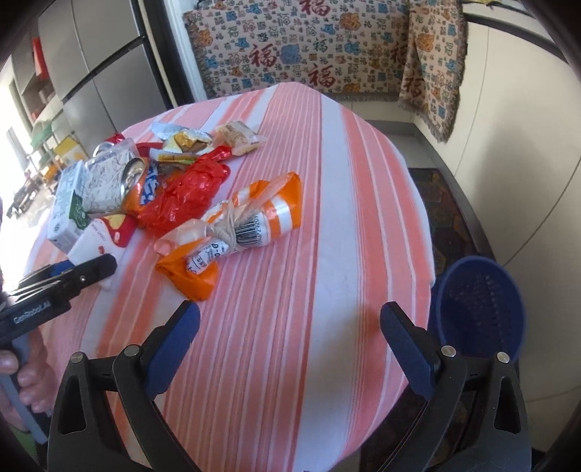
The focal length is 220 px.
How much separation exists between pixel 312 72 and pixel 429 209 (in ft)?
2.48

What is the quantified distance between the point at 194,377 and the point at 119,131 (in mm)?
1490

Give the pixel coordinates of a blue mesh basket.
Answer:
(483, 305)

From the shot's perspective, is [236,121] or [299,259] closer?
[299,259]

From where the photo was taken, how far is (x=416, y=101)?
2.486 ft

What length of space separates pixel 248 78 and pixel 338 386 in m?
1.11

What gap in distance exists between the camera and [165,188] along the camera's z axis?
0.542 ft

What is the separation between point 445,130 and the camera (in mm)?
645

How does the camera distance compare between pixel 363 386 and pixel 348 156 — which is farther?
pixel 348 156

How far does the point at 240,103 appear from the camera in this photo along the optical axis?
0.34 meters

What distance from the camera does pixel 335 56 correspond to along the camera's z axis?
708 mm

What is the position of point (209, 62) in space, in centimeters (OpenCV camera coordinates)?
(-35.9, -81.1, 73.9)

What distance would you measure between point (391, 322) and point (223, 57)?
111.4cm

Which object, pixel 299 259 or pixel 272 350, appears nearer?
pixel 272 350

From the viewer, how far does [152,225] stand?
0.496 ft

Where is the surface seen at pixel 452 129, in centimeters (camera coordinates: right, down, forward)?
(63.5, -42.7, 61.7)

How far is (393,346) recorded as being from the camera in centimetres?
9.0

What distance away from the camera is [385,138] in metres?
0.22
